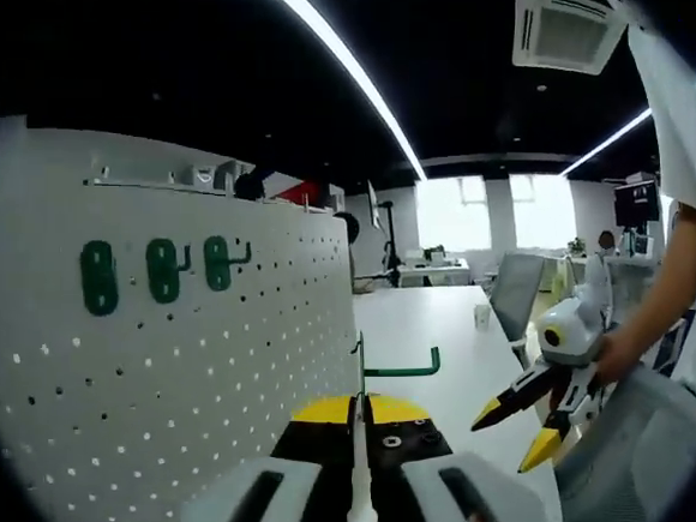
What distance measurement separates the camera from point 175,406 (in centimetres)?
13.3

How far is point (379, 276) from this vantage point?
2.156 m

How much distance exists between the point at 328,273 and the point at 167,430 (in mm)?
289

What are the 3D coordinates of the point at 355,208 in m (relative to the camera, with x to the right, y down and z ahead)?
(0.171, -1.186, 5.629)

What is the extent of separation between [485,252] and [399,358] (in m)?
5.168

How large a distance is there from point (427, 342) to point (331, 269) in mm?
558

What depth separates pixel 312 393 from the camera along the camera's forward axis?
302 mm

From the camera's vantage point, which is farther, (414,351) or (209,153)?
(209,153)

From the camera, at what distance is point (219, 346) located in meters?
0.184

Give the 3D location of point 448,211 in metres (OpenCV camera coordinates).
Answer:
(2.223, -1.121, 5.297)

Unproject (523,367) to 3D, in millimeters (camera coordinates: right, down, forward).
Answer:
(745, 441, 815)

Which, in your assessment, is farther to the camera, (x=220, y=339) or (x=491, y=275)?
(x=491, y=275)

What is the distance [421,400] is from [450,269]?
3078mm

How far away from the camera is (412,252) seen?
13.345 ft

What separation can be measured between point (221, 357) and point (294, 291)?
0.123 m

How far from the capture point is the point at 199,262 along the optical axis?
0.576ft

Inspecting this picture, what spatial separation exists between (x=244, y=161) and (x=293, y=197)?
43.67 inches

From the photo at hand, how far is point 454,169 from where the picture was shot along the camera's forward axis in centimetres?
513.6

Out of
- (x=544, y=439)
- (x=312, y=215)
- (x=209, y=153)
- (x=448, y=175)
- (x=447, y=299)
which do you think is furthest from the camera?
(x=448, y=175)

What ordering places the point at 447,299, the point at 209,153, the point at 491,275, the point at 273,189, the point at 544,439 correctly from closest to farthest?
the point at 544,439, the point at 447,299, the point at 209,153, the point at 273,189, the point at 491,275

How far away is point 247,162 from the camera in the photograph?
3536 millimetres

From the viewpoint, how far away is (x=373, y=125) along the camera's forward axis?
3.295 metres

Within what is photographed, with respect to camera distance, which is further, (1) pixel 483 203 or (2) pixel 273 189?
(1) pixel 483 203
